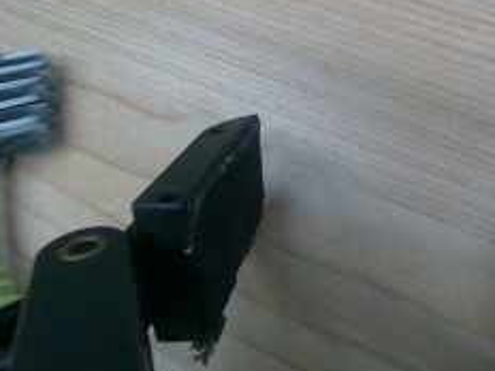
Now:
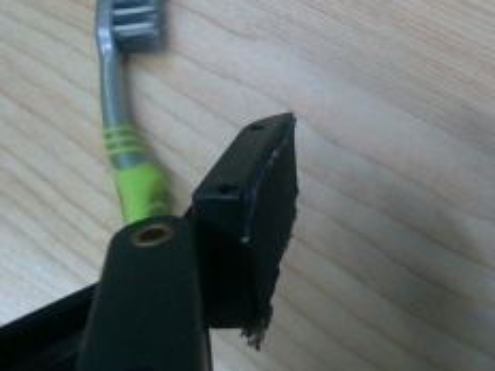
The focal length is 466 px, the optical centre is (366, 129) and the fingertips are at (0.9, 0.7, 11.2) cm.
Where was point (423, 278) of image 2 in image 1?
out of view
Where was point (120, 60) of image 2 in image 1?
out of view
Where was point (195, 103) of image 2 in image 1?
[100, 215]
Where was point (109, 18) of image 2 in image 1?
out of view
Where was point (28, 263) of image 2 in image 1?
out of view
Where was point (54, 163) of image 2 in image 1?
out of view
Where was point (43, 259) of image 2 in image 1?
out of view
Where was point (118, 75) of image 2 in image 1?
out of view
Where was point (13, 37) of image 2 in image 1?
out of view
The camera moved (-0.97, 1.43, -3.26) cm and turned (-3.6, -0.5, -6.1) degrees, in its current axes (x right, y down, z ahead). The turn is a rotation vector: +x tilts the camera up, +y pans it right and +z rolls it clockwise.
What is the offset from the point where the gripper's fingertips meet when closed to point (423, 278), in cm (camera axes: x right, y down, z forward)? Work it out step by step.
In image 1: out of view, so can't triangulate
Depth ≈ 12.0 cm
Right of the camera = (x - centre x) × depth / focal length = (423 - 366) × 12.0 / 466 = 1.5 cm
Down from the camera = (y - centre y) × depth / focal length = (278 - 129) × 12.0 / 466 = 3.8 cm
From the fingertips = (right, down, depth) - fingertips = (1.5, 3.8, 12.0) - (0.9, 0.7, 11.2) = (0.6, 3.1, 0.8) cm
Between the fingers? no
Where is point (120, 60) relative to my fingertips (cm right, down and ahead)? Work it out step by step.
In image 1: out of view, so can't triangulate
Depth ≈ 13.9 cm
Right of the camera = (x - centre x) × depth / focal length = (120 - 366) × 13.9 / 466 = -7.3 cm
Down from the camera = (y - centre y) × depth / focal length = (60 - 129) × 13.9 / 466 = -2.1 cm
From the fingertips = (right, down, depth) - fingertips = (-7.3, -2.1, 13.9) - (0.9, 0.7, 11.2) = (-8.2, -2.8, 2.7) cm
Between the fingers? no
